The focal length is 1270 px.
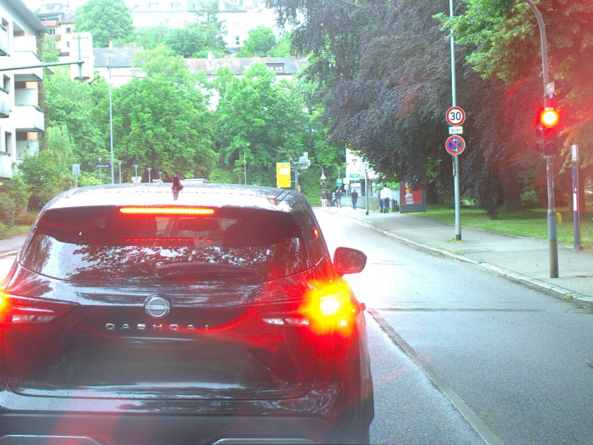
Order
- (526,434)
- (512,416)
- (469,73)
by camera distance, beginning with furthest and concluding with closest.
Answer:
(469,73) > (512,416) > (526,434)

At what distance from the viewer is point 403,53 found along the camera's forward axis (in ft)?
160

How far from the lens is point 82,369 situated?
5148 mm

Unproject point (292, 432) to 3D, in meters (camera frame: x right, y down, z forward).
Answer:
(-0.02, 0.84, 5.11)

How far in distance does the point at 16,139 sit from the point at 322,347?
57874mm

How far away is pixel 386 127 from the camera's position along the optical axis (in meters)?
54.2

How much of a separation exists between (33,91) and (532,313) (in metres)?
53.5

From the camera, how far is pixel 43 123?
6535cm

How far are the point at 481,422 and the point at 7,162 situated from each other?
1803 inches

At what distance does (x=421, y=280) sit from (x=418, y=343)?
396 inches

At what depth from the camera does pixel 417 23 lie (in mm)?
57693

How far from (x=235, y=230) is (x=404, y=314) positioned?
12.2 meters

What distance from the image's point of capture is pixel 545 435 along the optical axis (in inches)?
332

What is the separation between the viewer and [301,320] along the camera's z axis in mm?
5177

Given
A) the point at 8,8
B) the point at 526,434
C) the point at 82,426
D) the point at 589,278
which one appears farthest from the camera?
the point at 8,8

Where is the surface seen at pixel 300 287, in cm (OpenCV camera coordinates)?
(2, 26, 520)

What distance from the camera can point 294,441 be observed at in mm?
5189

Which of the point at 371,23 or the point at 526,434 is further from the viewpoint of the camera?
the point at 371,23

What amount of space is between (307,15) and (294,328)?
59.0m

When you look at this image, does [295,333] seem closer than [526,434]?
Yes

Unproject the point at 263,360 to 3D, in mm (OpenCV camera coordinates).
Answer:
(-133, 552, 5116)

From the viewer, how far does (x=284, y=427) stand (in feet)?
16.8

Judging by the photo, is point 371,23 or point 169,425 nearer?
point 169,425
